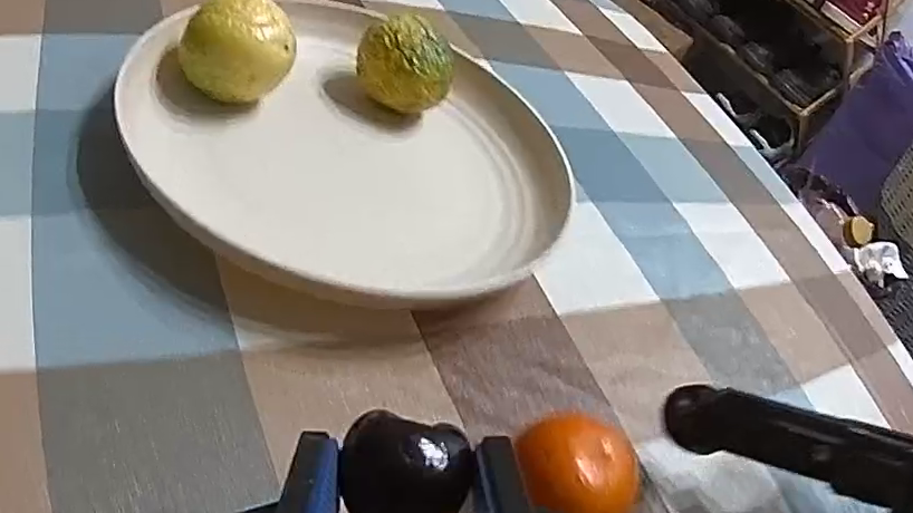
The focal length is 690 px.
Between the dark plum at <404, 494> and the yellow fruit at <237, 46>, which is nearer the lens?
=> the dark plum
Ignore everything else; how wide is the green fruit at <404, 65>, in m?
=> 0.052 m
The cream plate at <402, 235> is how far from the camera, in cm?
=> 30.9 cm
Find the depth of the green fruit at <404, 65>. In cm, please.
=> 34.3 cm
